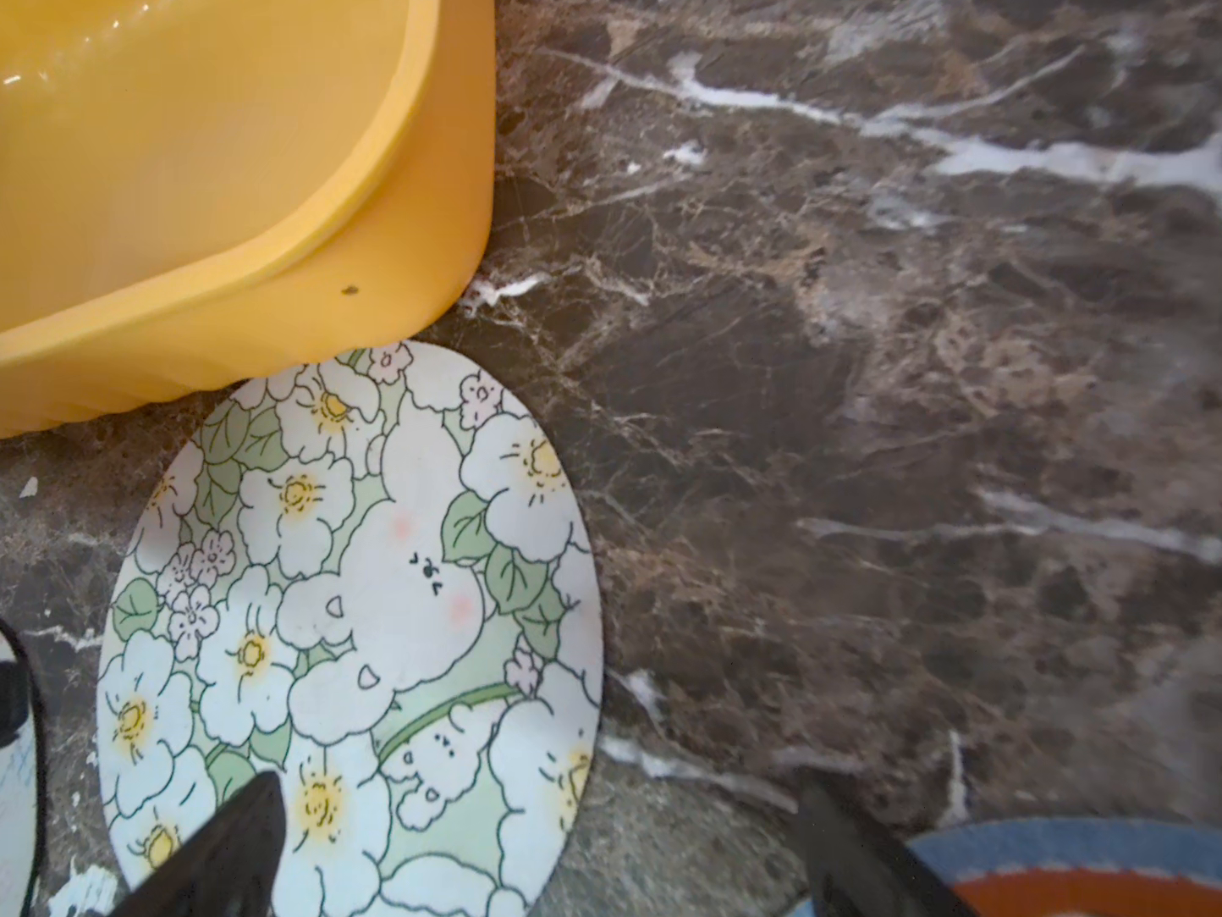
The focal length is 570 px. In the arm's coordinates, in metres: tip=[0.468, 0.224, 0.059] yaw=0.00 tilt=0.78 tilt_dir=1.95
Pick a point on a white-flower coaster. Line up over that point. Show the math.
White-flower coaster: at (358, 620)
Spot straight below the gripper: (607, 691)
Error right in the image ≈ -0.077 m
Error up in the image ≈ 0.014 m
Image right, in the arm's axes = (cos(yaw), sin(yaw)) = (cos(0.00), sin(0.00)) = (1.000, 0.000)
Image up, in the arm's axes = (-sin(yaw), cos(yaw)) = (0.000, 1.000)
Move = error right × image right + error up × image up = -0.077 × (1.000, 0.000) + 0.014 × (0.000, 1.000) = (-0.077, 0.014) m
Target = tip + move = (0.468, 0.224) + (-0.077, 0.014) = (0.391, 0.238) m
Distance to move = √((-0.077)² + 0.014²) = 0.078 m
Already lined up (within 0.02 m)? 0.078 ≥ 0.02, so no
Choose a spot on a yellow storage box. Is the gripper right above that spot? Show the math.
Yellow storage box: at (121, 168)
Spot straight below the gripper: (607, 691)
Error right in the image ≈ -0.235 m
Error up in the image ≈ 0.201 m
Image right, in the arm's axes = (cos(yaw), sin(yaw)) = (cos(0.00), sin(0.00)) = (1.000, 0.000)
Image up, in the arm's axes = (-sin(yaw), cos(yaw)) = (0.000, 1.000)
Move = error right × image right + error up × image up = -0.235 × (1.000, 0.000) + 0.201 × (0.000, 1.000) = (-0.235, 0.201) m
Target = tip + move = (0.468, 0.224) + (-0.235, 0.201) = (0.233, 0.425) m
Distance to move = √((-0.235)² + 0.201²) = 0.309 m
Lined up (within 0.02 m)? 0.309 ≥ 0.02, so no
